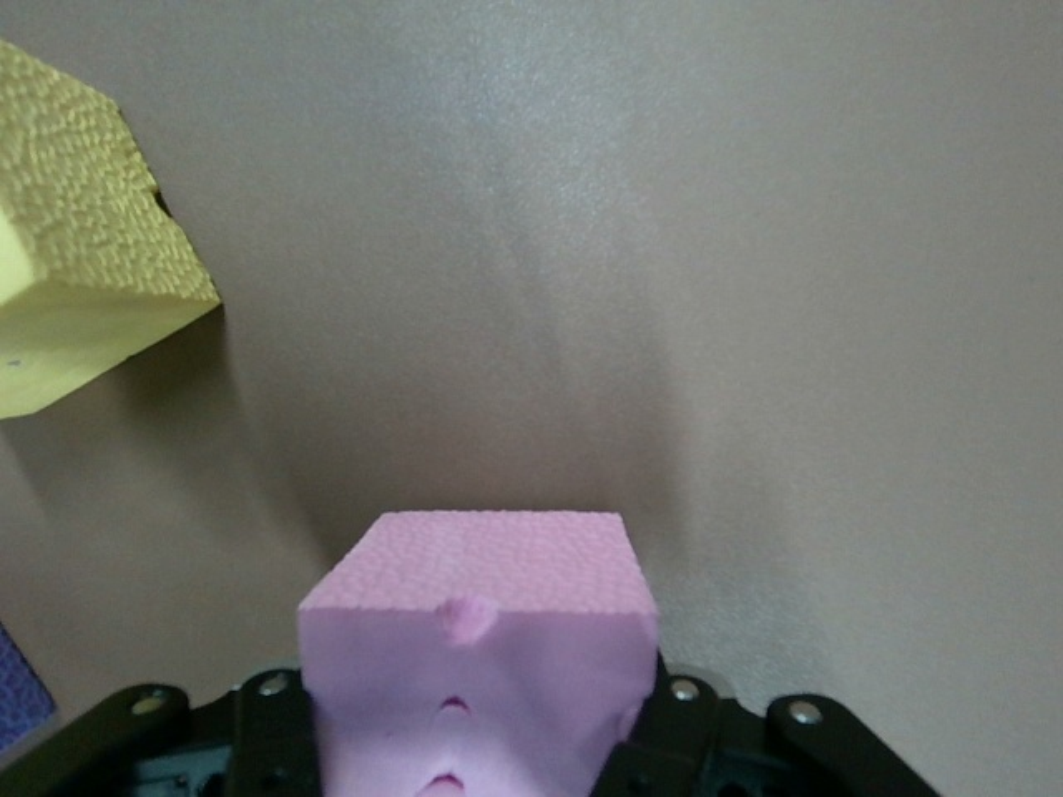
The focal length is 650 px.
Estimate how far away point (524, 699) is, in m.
0.106
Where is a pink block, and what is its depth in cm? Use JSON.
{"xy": [477, 646], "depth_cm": 10.5}
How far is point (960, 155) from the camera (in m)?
0.154
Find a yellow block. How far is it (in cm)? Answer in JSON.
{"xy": [102, 274], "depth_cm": 12.5}
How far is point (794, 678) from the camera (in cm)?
16.9
